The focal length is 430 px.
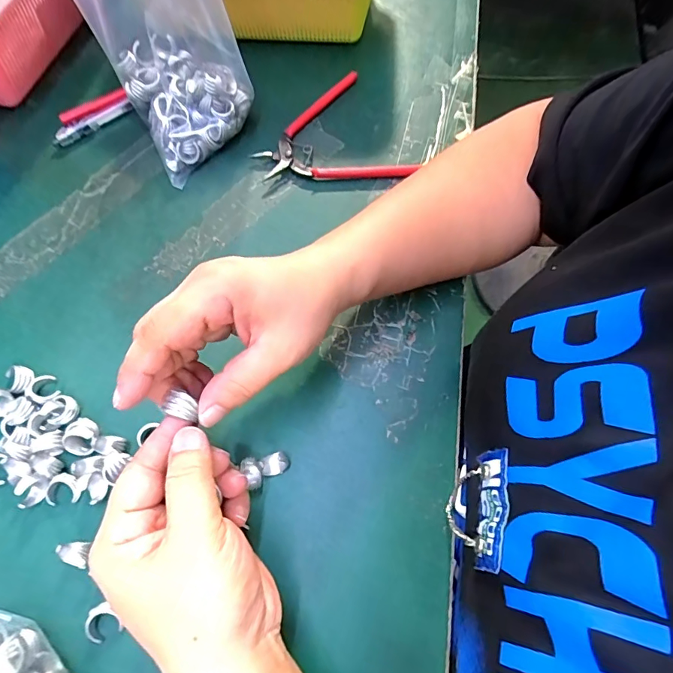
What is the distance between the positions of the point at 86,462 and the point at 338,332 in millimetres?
183

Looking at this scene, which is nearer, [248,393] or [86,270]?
[248,393]

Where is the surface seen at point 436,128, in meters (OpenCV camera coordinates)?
(0.091, -0.190, 0.393)

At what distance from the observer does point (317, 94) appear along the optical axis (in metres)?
0.419

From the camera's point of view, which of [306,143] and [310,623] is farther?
[306,143]

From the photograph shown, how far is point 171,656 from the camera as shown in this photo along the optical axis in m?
0.167

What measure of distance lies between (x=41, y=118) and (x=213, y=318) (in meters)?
0.368

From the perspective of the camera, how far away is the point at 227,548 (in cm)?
17.8

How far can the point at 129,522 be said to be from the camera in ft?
0.617

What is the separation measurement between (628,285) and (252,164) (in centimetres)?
30.6

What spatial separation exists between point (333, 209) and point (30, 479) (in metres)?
0.285

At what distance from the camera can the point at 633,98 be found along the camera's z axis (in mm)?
222

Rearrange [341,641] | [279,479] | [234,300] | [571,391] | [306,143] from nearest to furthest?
[571,391]
[234,300]
[341,641]
[279,479]
[306,143]

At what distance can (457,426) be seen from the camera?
0.929 ft

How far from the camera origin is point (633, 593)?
13.6cm

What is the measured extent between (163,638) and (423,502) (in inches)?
6.11

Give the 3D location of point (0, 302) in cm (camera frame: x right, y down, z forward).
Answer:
(-25.4, -2.6, 32.5)

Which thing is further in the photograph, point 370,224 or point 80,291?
point 80,291

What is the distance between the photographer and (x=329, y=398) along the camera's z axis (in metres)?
0.293

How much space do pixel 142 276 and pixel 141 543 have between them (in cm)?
21.2

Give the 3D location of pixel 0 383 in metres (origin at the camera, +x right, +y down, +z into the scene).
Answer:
(-0.234, 0.033, 0.299)

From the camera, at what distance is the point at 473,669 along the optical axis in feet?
0.566

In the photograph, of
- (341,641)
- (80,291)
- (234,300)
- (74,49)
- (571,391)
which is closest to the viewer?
(571,391)
